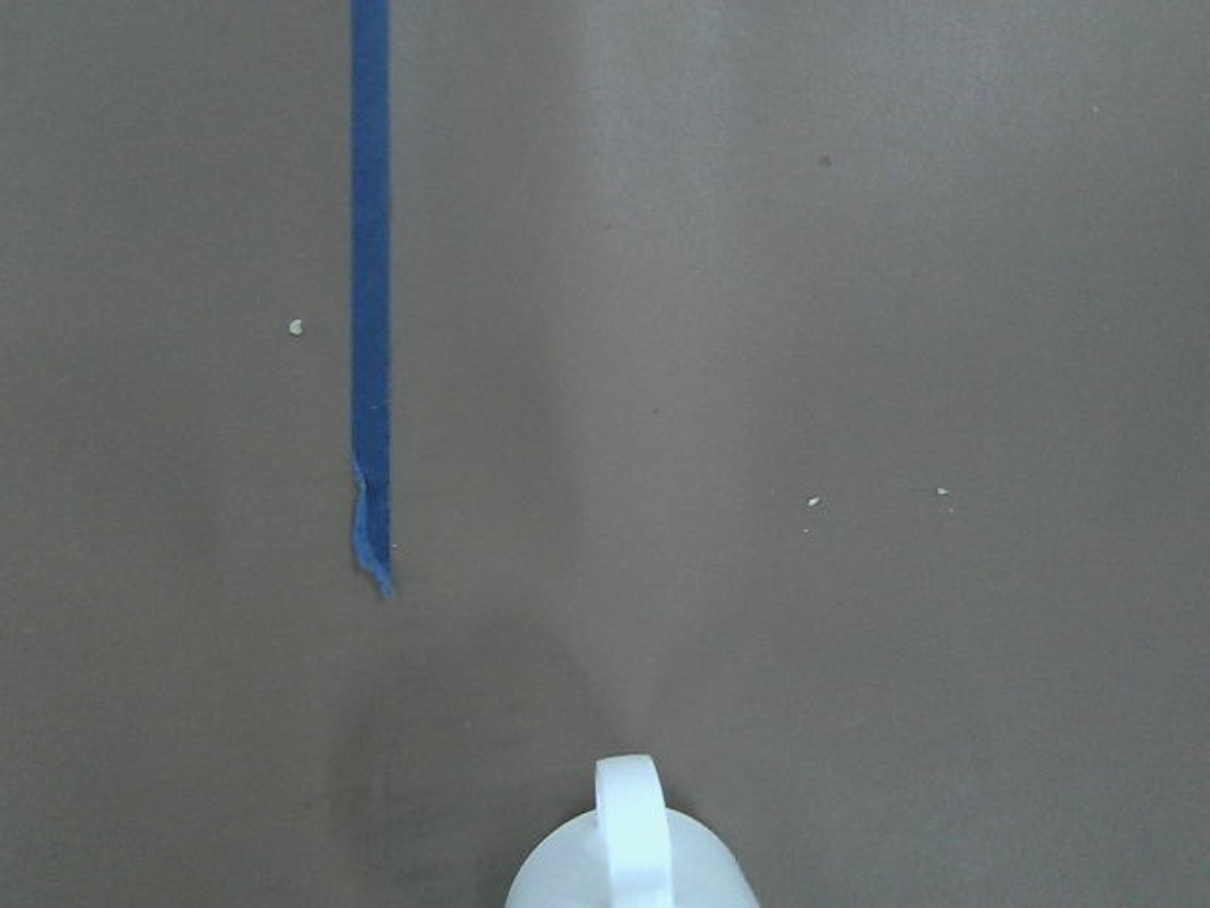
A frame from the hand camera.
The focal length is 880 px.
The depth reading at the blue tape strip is 22.4 cm.
